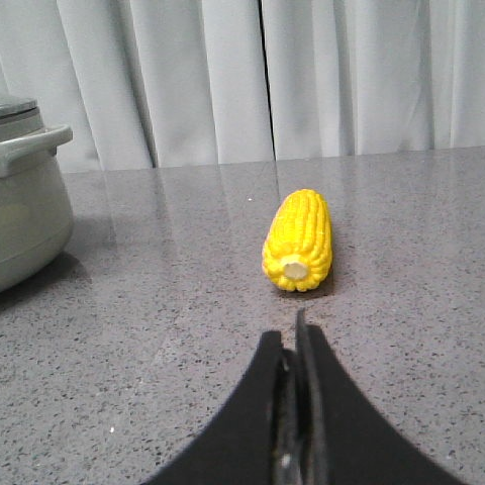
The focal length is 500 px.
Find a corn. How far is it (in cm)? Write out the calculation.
Location: (297, 252)
Edge pixels: (265, 240), (331, 240)
Apparent size = 331 - 265 = 66 px
Real size ≈ 5.0 cm
Distance = focal length * real size / apparent size = 500 * 5.0 / 66 = 37.9 cm
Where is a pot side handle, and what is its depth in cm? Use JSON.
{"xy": [5, 154], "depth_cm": 36.2}
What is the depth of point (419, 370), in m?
0.27
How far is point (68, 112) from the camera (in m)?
0.79
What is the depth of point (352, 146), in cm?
77.9
